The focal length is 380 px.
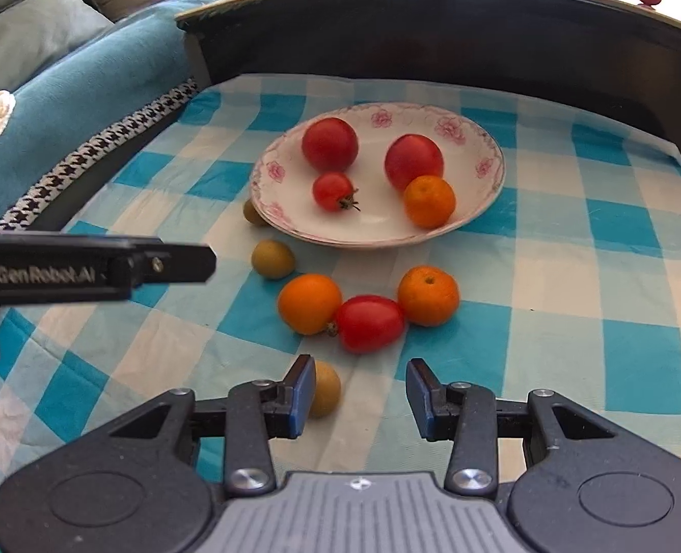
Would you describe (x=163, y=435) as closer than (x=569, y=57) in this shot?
Yes

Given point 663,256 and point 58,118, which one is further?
point 58,118

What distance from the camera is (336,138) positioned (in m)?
0.275

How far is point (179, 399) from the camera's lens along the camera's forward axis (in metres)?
0.085

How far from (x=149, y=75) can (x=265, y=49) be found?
15.4cm

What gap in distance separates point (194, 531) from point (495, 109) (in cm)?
37.5

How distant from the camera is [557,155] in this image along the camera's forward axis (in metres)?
0.281

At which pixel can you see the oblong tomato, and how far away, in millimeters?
(370,323), 186 millimeters

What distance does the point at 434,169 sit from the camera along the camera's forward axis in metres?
0.245

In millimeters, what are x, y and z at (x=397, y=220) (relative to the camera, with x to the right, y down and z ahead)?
(38, -38, 251)

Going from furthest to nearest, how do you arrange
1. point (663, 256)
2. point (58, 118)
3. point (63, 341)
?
point (58, 118) > point (63, 341) > point (663, 256)

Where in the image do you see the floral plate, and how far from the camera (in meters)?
(457,120), 0.285 meters

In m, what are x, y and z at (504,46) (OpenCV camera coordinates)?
(0.146, -0.210, 0.274)

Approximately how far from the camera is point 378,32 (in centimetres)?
30.8

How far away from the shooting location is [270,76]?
0.381 metres

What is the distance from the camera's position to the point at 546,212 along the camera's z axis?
0.242m

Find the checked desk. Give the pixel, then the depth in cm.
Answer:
[585, 280], 19.8 cm

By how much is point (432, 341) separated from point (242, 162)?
25.4cm

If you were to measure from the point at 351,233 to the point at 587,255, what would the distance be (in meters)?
0.159

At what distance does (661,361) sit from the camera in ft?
0.490
